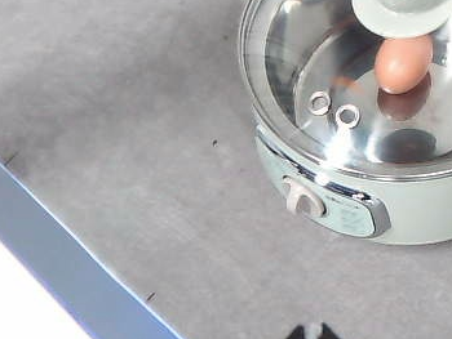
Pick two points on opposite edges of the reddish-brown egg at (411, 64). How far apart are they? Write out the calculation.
True size ≈ 4.4 cm
Opposite edges: (375, 68), (431, 63)
Size in pixels = √((431 - 375)² + (68 - 63)²) = 56 px
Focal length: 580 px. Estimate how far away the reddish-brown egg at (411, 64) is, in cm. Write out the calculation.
Depth = focal length × true size / size in pixels = 580 × 4.4 / 56 = 45.6 cm
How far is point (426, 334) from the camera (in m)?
0.460
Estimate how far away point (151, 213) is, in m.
0.536
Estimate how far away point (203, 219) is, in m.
0.527
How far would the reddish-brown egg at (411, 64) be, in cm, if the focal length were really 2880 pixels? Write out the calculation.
Depth = focal length × true size / size in pixels = 2880 × 4.4 / 56 = 226.3 cm
